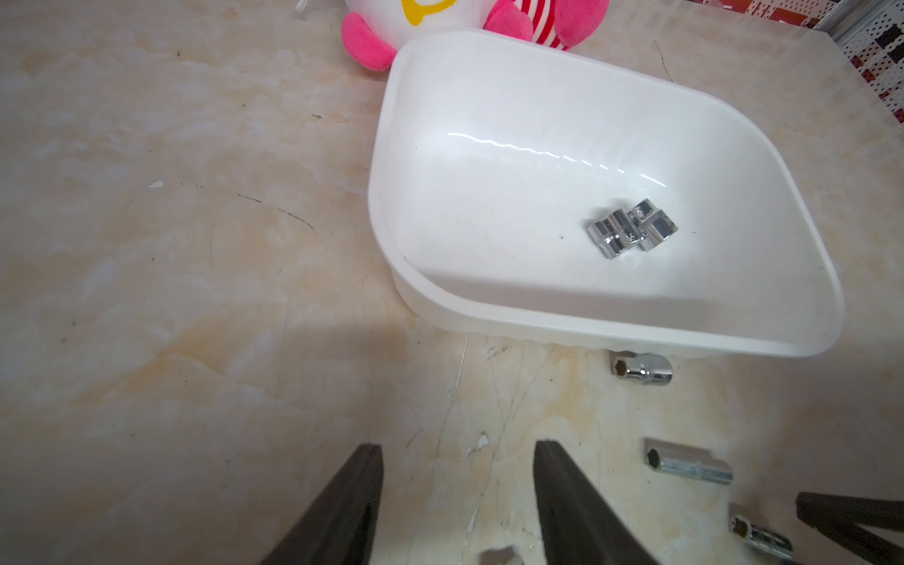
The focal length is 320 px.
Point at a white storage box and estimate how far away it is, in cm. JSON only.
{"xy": [488, 186], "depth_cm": 22.4}
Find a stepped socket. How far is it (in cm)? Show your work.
Pixel: (641, 369)
Opposite edges: (610, 366), (672, 371)
Apparent span = sqrt((672 - 610)^2 + (371 - 366)^2) = 62 px
Physical span ≈ 3.5 cm
Distance from the camera = focal length * physical span / apparent span = 320 * 3.5 / 62 = 18.1 cm
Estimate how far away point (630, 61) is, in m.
0.334
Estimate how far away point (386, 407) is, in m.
0.161
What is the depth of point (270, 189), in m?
0.193
